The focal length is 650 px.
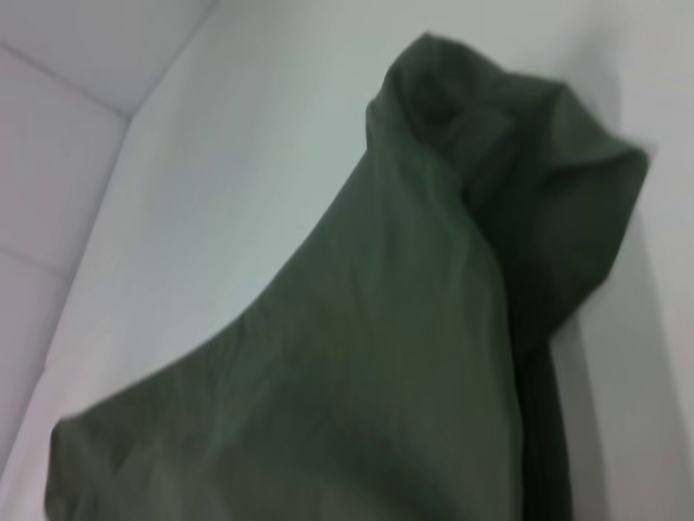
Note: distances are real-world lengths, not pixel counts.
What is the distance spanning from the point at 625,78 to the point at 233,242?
37.3cm

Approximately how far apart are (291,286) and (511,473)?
9.21 inches

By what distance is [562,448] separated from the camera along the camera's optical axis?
232mm

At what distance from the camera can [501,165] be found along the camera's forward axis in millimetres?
324

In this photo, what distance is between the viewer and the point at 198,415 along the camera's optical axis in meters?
0.456

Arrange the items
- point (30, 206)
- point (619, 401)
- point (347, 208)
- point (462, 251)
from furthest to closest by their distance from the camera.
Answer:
point (30, 206) → point (347, 208) → point (462, 251) → point (619, 401)

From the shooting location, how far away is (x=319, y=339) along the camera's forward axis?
1.226 ft

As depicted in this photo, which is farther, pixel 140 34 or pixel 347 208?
pixel 140 34

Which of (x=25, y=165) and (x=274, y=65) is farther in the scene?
(x=25, y=165)

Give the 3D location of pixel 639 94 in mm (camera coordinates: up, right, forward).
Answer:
(70, 118, 274)

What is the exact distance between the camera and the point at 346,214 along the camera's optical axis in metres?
0.417

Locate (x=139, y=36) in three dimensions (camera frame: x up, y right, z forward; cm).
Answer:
(40.0, -37.7, 116.7)

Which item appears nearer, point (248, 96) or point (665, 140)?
point (665, 140)

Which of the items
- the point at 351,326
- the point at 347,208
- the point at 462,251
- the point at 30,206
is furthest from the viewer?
the point at 30,206

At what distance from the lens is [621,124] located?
0.275 metres

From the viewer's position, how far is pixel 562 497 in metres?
0.225

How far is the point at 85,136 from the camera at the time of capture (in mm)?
1243

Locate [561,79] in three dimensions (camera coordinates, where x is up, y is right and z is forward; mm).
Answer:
(88, 100, 318)

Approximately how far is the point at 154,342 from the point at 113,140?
767mm

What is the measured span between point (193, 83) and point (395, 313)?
80.2 centimetres

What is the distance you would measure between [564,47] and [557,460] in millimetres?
203

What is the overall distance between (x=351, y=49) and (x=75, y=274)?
76.3 cm

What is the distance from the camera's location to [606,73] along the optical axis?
29.5 centimetres
